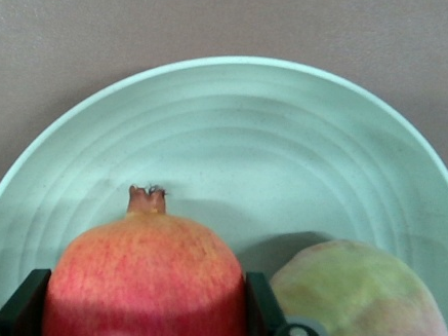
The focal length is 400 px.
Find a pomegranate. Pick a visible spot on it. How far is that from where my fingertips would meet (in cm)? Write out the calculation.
Where the fingertips would meet: pixel (151, 285), depth ≈ 16.4 cm
Pomegranate: pixel (145, 307), depth ≈ 12.6 cm
Ahead = object depth - fingertip depth = 12.6 - 16.4 = -3.8 cm
Right of the fingertips ≈ 0.0 cm
Down from the fingertips ≈ -0.7 cm
Distance = √(ahead² + right² + down²) = √((-3.8)² + 0.0² + (-0.7)²) = 3.9 cm
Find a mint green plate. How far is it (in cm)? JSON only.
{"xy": [265, 149], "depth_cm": 18.4}
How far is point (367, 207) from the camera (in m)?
0.191
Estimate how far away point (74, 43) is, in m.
0.176
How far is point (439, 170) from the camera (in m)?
0.168
